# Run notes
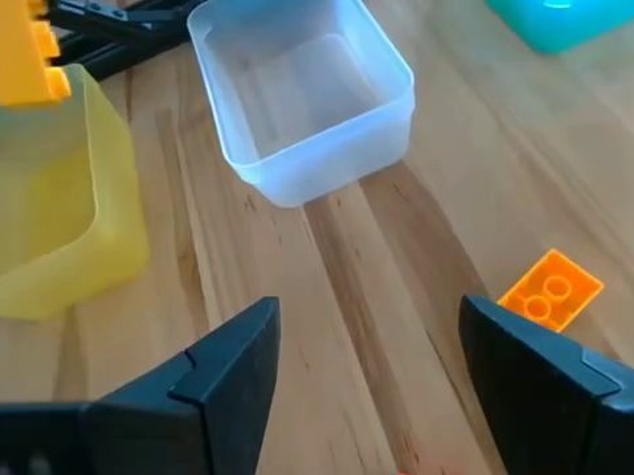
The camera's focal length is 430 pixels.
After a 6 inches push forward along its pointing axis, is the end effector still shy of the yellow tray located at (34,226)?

Yes

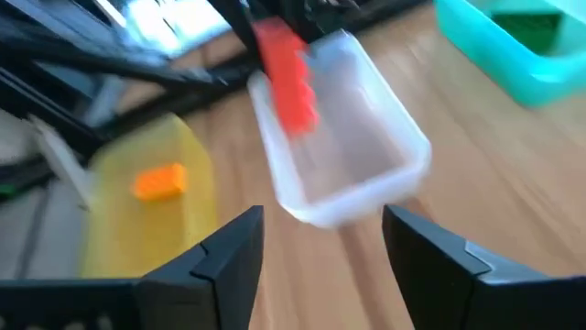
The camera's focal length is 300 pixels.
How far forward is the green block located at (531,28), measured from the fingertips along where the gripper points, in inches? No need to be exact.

10 inches

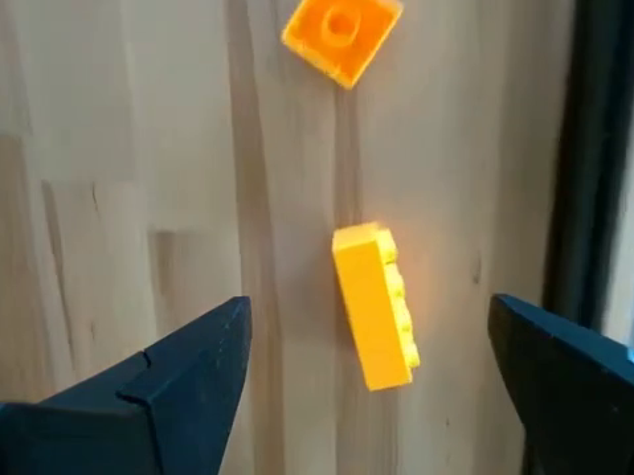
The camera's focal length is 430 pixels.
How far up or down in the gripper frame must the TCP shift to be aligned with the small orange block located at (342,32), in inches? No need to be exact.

Up by 3 inches

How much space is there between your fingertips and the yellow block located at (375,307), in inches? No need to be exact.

2 inches

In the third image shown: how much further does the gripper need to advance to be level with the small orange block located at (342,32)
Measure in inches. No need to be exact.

3 inches

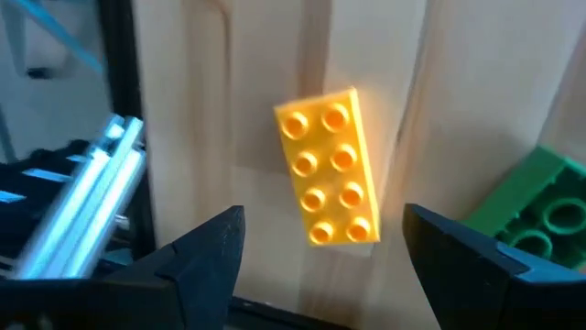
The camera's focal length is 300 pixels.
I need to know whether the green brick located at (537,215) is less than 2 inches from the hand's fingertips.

No

